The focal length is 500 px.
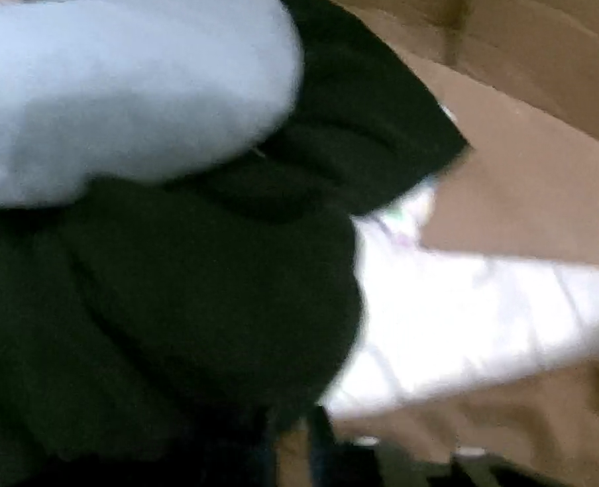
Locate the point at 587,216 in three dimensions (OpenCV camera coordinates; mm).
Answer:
(192, -21, 281)

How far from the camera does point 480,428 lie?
0.197 m

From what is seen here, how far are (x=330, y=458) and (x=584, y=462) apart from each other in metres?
0.174

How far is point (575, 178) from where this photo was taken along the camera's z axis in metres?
0.291

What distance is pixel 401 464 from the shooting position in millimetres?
85

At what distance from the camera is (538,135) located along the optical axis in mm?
301

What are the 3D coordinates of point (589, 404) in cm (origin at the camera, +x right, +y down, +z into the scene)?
(14.7, 7.8, 20.1)

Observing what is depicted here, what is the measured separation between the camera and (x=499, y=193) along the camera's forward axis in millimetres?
283

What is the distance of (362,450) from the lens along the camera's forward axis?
94mm

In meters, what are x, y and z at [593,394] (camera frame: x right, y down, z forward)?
(0.151, 0.074, 0.204)

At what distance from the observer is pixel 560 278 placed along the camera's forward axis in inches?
9.56

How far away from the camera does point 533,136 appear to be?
302mm

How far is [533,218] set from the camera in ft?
0.913
